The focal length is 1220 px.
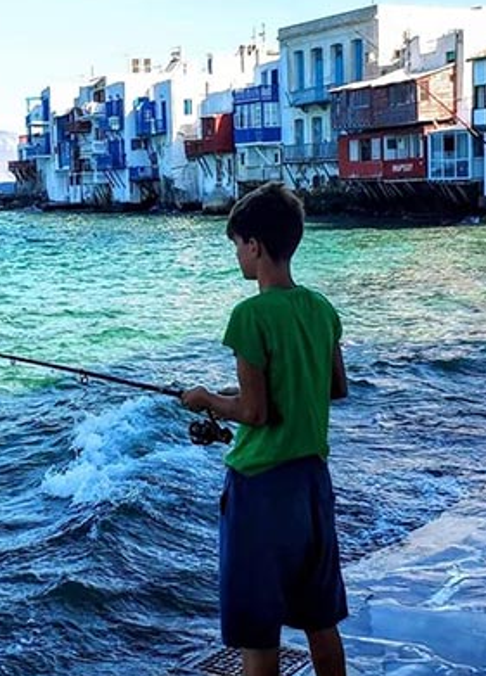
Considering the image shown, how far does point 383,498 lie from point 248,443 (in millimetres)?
5926

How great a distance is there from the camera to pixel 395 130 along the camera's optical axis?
57.6m

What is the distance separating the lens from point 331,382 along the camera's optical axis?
3.84 metres

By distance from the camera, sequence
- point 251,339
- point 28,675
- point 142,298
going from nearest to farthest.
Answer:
1. point 251,339
2. point 28,675
3. point 142,298

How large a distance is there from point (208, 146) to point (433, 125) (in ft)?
75.3

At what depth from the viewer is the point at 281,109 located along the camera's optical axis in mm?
68702

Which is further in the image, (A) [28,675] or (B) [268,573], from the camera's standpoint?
(A) [28,675]

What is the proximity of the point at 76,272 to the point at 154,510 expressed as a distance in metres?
31.4

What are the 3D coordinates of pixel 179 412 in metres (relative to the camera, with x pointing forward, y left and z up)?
(13.17, 0.69, -0.80)

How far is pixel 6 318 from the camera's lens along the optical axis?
27.0 meters

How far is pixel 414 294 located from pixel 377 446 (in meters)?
15.9

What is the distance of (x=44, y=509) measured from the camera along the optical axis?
31.9ft

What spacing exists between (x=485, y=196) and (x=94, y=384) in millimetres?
41156

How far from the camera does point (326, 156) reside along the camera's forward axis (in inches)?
2578

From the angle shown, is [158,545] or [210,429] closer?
[210,429]

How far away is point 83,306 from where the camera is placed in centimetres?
2881

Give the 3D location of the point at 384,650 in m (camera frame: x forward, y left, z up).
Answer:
(5.22, -0.60, -1.32)

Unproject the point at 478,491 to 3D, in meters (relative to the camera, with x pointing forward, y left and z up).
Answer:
(8.47, -1.60, -1.05)

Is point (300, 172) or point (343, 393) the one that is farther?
point (300, 172)

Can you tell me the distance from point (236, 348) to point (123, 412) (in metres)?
9.63

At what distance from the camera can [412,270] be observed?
33518 millimetres

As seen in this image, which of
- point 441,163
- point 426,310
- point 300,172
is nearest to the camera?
point 426,310

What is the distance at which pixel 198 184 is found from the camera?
79464mm
